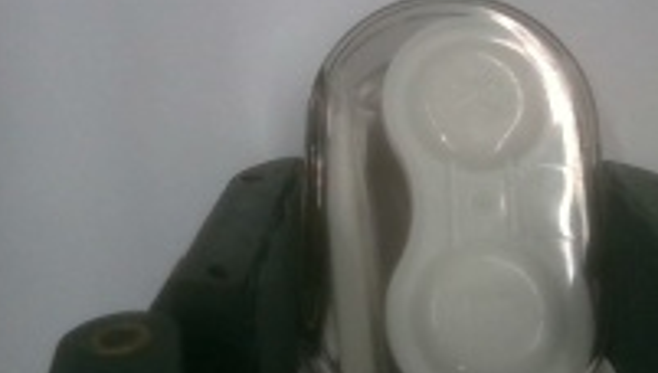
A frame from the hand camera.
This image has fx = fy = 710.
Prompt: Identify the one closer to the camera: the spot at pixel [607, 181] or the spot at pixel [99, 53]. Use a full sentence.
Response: Measured from the camera, the closer of the spot at pixel [607, 181] and the spot at pixel [99, 53] is the spot at pixel [607, 181].

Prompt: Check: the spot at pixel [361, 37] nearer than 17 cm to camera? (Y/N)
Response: Y

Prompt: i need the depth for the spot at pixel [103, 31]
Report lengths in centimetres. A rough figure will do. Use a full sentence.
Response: The distance between the lens and the spot at pixel [103, 31] is 13 cm.

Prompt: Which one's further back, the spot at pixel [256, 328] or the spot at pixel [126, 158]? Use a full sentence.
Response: In this photo, of the spot at pixel [256, 328] and the spot at pixel [126, 158], the more distant one is the spot at pixel [126, 158].

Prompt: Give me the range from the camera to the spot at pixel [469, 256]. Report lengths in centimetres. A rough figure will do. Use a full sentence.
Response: The distance from the camera to the spot at pixel [469, 256] is 8 cm.

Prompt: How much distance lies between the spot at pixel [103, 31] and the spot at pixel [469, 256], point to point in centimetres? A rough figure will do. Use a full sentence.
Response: The distance from the spot at pixel [103, 31] to the spot at pixel [469, 256] is 8 cm.

